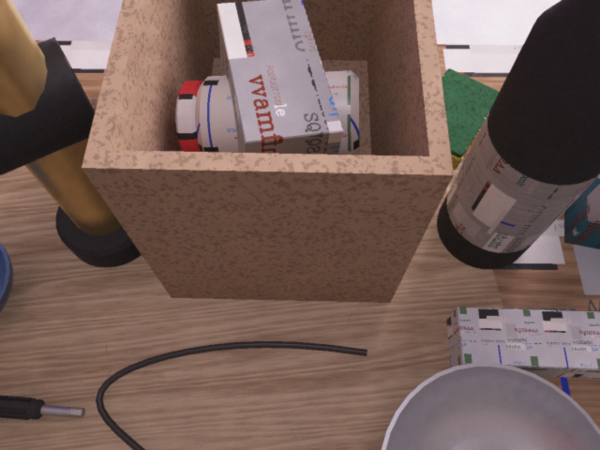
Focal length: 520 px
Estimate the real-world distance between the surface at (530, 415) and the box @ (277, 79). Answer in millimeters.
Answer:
328 millimetres
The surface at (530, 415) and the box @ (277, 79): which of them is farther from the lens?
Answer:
the surface at (530, 415)
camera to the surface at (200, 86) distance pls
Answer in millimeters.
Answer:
402 millimetres
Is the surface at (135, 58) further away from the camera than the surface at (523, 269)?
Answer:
nope
